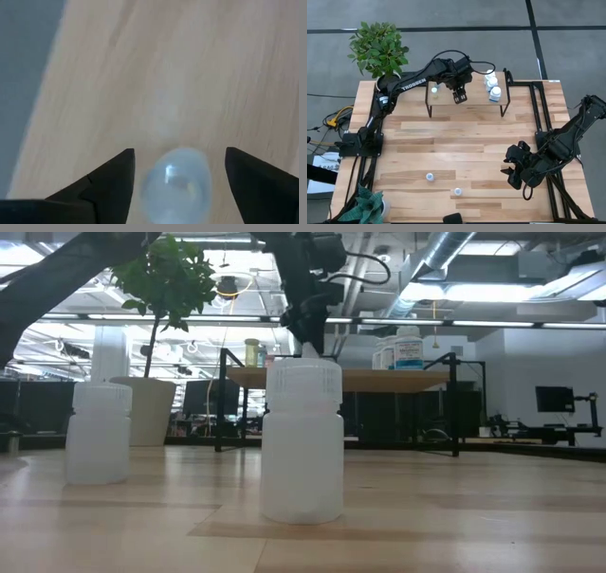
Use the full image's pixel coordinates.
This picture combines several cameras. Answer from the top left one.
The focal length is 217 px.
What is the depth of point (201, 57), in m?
0.15
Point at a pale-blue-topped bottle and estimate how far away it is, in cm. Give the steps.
Location: (177, 189)
Edges: (142, 190), (211, 190)
Size in pixels = 211 − 142 = 69 px
Actual size ≈ 4.7 cm
Depth = focal length × actual size ÷ size in pixels = 217 × 4.7 ÷ 69 = 14.8 cm
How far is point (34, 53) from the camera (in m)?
0.96
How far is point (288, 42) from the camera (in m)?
0.14
